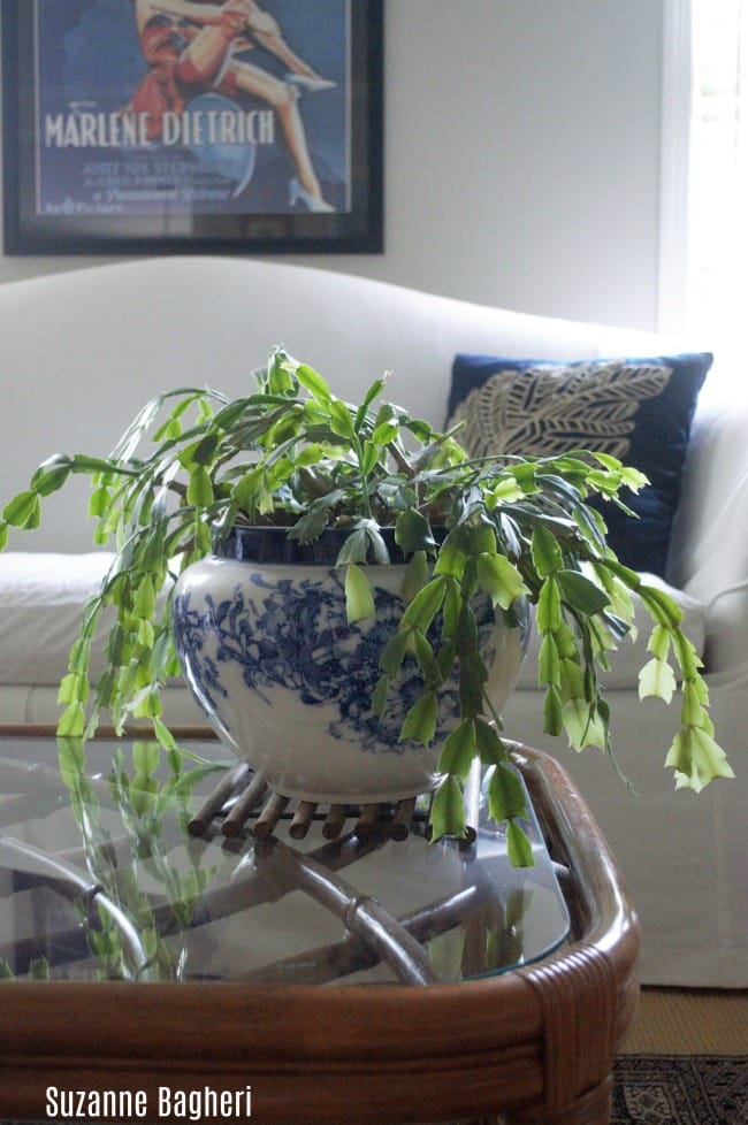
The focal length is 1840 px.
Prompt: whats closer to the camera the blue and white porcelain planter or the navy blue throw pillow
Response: The blue and white porcelain planter

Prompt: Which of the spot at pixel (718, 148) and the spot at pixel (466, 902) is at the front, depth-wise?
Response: The spot at pixel (466, 902)

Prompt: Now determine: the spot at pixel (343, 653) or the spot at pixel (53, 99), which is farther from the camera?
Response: The spot at pixel (53, 99)

